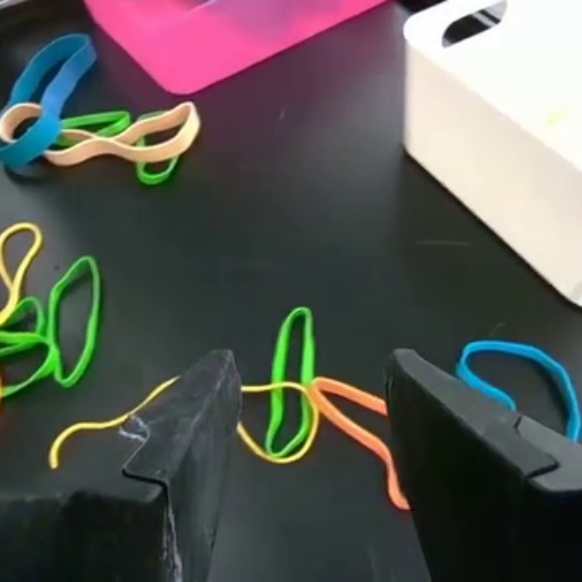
[request] How should I move, left or right, to get my gripper in line with the strap near [65, 57]?
[reply] left
[request] How should I move, left or right, to get my gripper in line with the magenta basket near [194, 41]?
[reply] left
